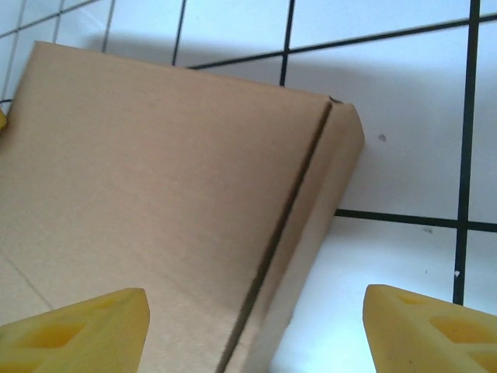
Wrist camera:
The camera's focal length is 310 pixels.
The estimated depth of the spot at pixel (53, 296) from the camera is 0.190 m.
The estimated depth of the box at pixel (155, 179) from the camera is 0.164 m.
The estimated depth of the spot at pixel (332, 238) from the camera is 0.166 m.
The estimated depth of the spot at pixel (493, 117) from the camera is 0.139 m.
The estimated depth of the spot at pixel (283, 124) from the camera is 0.133 m.
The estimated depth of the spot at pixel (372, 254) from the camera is 0.155 m.
